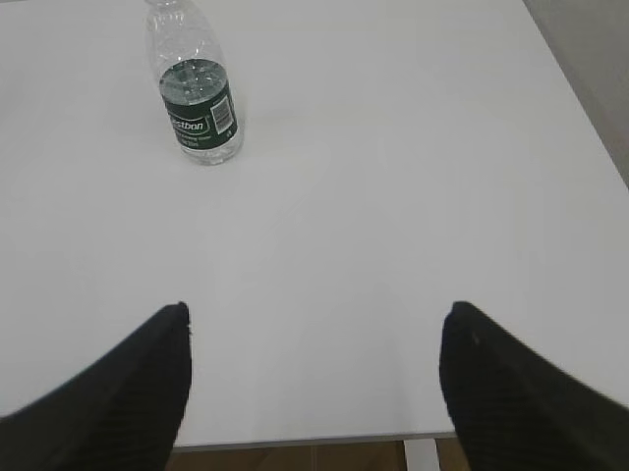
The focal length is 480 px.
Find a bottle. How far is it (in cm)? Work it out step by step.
Position in the image: (187, 59)
Opposite edges: (159, 89), (224, 67)
Apparent size = sqrt((224 - 159)**2 + (89 - 67)**2) = 69 px
Real size ~ 5.6 cm
Depth = focal length * real size / apparent size = 480 * 5.6 / 69 = 39.0 cm
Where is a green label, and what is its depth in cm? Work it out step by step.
Position in the image: (203, 125)
Opposite edges: (172, 125), (234, 112)
Apparent size = sqrt((234 - 172)**2 + (125 - 112)**2) = 63 px
Real size ~ 5.6 cm
Depth = focal length * real size / apparent size = 480 * 5.6 / 63 = 42.7 cm
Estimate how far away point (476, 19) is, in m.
0.59
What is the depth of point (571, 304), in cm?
36.0
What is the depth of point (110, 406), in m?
0.08
